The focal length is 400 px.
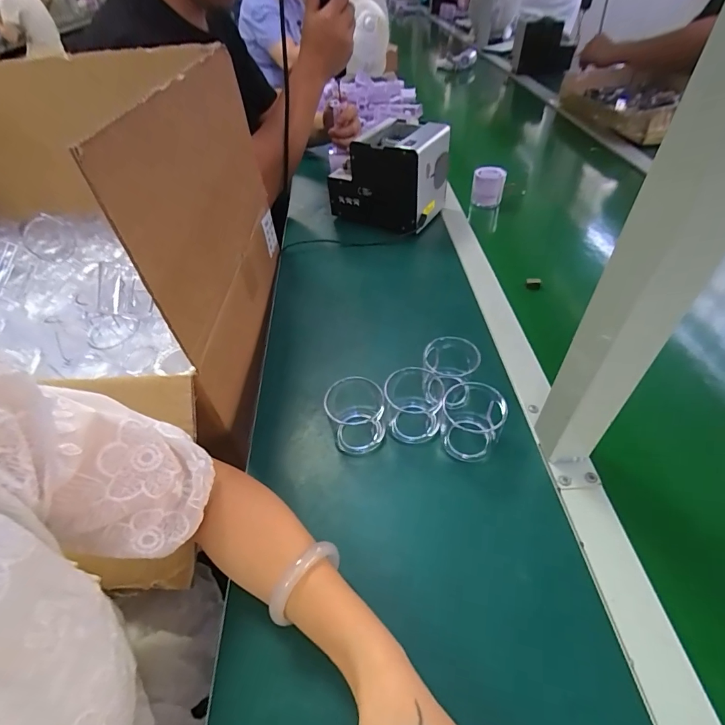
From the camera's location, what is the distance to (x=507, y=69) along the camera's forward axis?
1.587 m

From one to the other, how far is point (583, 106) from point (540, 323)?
109.9 cm

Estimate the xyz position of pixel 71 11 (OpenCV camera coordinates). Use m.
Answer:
(-0.533, -0.641, 0.730)

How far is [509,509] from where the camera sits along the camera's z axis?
1.202 ft

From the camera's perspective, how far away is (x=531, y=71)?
144.5cm

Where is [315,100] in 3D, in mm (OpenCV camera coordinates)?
(-90, -502, 764)

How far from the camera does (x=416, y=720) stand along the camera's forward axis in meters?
0.221

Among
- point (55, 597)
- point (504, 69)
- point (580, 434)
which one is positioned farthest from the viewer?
point (504, 69)

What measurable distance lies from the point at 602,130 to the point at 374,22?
3.309 ft

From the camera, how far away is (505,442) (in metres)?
0.403

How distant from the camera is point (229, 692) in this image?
290mm

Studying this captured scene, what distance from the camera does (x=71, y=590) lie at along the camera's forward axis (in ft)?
0.704

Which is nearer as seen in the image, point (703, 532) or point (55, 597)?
point (55, 597)

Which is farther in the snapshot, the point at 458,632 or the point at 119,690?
the point at 458,632

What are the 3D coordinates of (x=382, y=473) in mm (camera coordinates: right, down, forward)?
(20, 111, 399)

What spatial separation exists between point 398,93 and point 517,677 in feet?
4.774

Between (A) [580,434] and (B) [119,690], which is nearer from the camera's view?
(B) [119,690]

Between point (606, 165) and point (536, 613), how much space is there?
1047mm

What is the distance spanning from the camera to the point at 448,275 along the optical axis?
60.5cm

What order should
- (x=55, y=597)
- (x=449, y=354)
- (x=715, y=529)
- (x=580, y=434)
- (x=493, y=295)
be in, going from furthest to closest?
(x=715, y=529)
(x=493, y=295)
(x=449, y=354)
(x=580, y=434)
(x=55, y=597)

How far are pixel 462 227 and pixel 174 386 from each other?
0.555 meters

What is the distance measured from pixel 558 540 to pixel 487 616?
8.8 centimetres

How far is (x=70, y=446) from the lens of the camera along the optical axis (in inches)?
9.04
